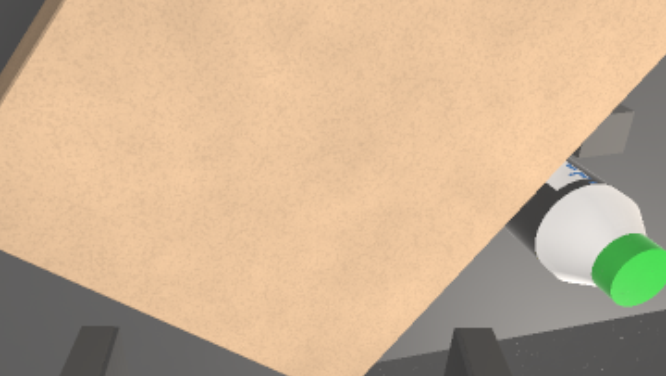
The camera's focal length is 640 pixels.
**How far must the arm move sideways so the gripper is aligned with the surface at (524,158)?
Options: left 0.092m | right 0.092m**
right 0.092m

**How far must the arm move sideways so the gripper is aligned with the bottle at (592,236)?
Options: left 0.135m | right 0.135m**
right 0.135m

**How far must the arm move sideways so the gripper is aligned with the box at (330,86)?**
right 0.014m

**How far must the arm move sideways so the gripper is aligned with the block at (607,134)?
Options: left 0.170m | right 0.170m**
right 0.170m

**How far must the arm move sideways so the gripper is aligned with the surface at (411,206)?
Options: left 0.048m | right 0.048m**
right 0.048m

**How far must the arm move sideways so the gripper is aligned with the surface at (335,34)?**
right 0.015m

